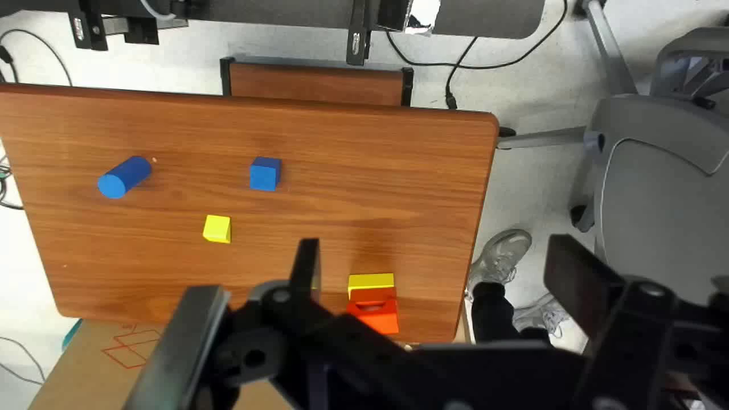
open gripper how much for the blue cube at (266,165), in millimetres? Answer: 34 millimetres.
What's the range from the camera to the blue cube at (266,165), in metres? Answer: 0.480 metres.
